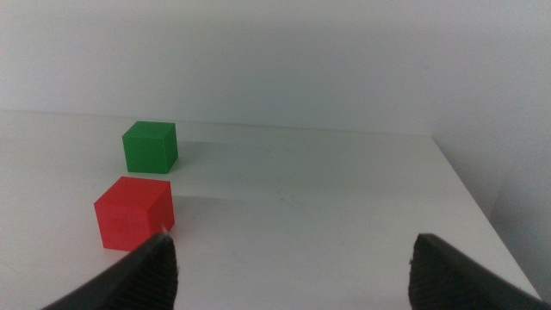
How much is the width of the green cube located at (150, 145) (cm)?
7
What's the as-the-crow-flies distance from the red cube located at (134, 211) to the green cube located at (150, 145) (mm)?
155
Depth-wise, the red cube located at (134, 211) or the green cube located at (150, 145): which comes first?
red cube
